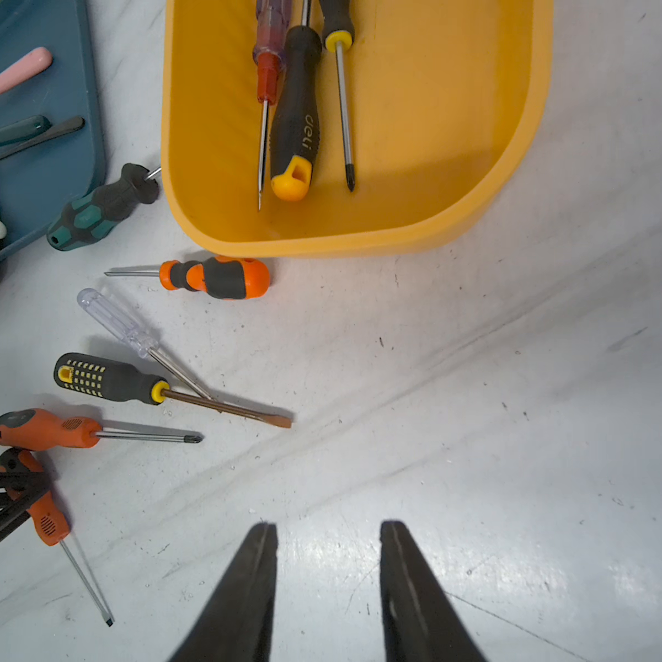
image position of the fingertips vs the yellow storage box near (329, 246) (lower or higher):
Lower.
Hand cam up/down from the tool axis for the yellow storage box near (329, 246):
Up.
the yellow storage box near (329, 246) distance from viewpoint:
0.14 m.
